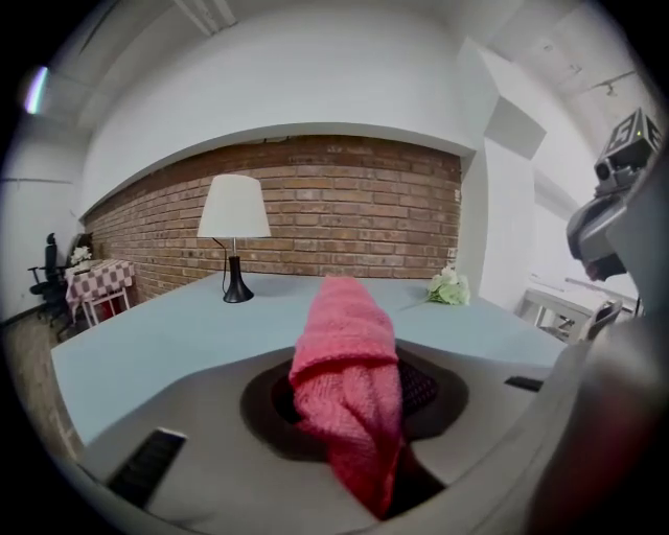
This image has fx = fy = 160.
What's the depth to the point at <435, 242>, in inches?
28.5 inches
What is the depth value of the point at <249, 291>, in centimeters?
47.6 centimeters
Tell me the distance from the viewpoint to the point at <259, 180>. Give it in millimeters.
671 millimeters
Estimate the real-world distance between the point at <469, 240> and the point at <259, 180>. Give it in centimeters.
106.5 centimeters
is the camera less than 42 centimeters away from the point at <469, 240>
no
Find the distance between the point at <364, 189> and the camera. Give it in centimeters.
68.4 centimeters
